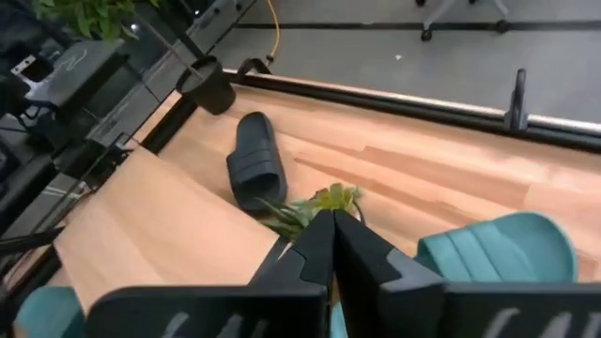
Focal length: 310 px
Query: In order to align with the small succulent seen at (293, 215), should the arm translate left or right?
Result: left
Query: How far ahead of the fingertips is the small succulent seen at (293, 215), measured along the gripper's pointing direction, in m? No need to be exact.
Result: 0.23 meters
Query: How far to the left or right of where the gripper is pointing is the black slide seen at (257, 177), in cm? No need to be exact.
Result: 9 centimeters to the left
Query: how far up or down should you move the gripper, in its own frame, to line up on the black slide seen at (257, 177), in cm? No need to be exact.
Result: 13 centimeters down
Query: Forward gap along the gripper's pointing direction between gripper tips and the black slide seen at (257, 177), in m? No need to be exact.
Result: 0.37 meters
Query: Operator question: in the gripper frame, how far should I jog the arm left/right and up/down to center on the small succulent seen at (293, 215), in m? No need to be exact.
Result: 0.03 meters to the left / 0.13 meters down
